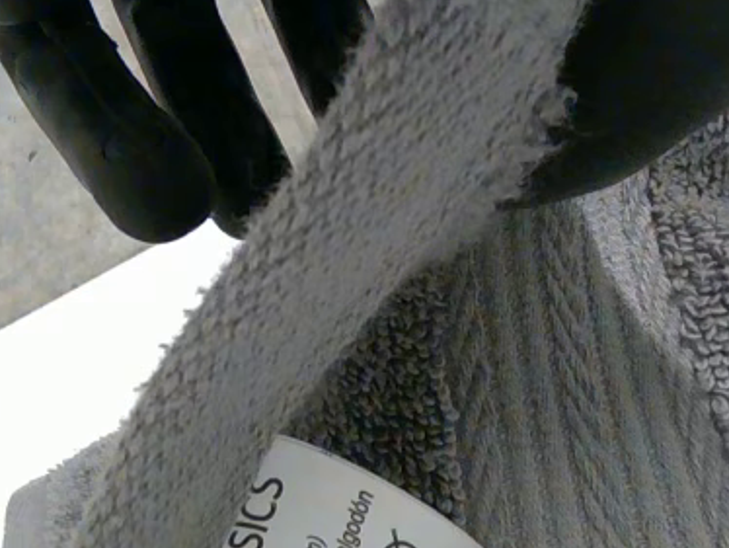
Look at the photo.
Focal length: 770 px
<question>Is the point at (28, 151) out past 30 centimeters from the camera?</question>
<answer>yes</answer>
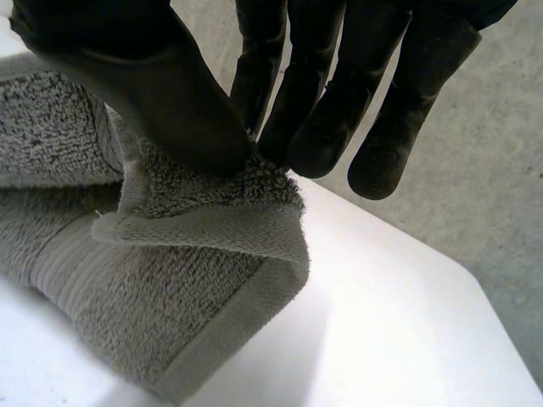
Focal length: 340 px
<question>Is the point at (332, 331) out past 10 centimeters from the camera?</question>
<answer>yes</answer>
